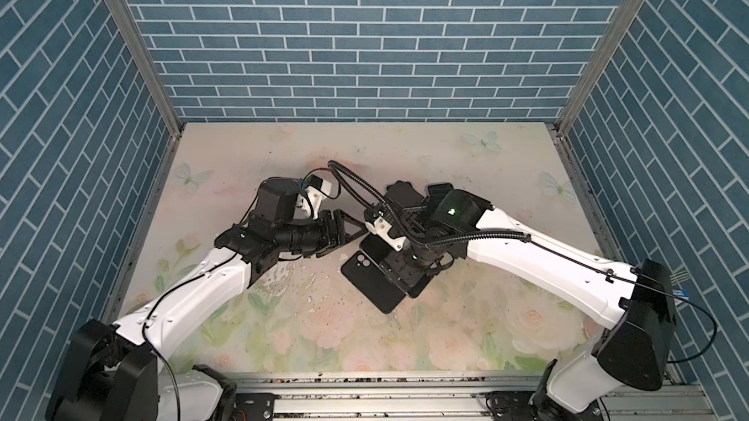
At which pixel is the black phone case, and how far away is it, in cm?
(373, 281), 92.6 cm
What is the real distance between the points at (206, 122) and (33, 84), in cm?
55.9
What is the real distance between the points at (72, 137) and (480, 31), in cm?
95.0
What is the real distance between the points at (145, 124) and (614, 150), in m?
1.244
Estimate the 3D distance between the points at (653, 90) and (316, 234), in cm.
81.3
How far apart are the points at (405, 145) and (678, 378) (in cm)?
80.5
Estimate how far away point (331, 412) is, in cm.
76.6
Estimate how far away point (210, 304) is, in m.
0.522
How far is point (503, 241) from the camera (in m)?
0.504
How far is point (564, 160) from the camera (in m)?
1.192
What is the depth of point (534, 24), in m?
1.012
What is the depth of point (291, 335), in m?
0.851
